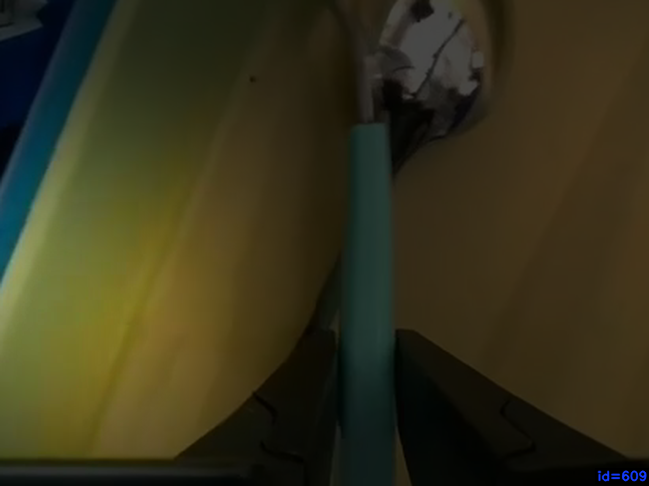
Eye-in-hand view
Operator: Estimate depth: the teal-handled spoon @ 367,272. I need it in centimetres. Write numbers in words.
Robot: nine centimetres
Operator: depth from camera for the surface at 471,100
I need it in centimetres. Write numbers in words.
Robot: twelve centimetres
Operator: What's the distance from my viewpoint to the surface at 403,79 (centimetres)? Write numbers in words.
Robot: eleven centimetres
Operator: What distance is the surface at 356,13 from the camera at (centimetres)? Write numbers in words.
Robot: twelve centimetres
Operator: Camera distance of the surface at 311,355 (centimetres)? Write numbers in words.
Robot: nine centimetres
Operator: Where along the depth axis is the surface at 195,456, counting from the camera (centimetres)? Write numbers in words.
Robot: six centimetres
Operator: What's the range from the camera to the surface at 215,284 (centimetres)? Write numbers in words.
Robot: twelve centimetres
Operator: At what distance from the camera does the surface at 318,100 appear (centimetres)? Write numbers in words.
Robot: twelve centimetres
